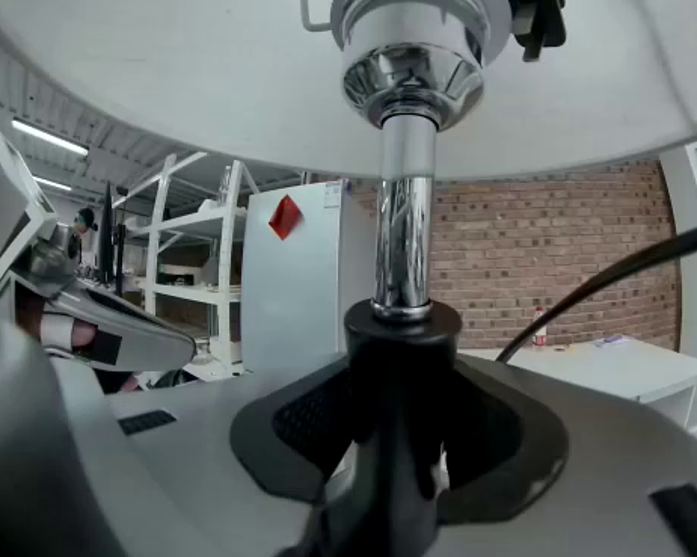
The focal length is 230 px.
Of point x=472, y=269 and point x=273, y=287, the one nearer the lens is point x=273, y=287.
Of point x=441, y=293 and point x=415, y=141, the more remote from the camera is point x=441, y=293.
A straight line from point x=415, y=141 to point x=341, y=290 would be eight hundred forty-seven millimetres long.
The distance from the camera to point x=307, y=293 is nine hundred eighteen millimetres.
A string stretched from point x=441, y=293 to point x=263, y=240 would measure nine hundred eighty-one millimetres.
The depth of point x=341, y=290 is nine hundred five millimetres.
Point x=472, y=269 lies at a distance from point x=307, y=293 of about nine hundred five millimetres.
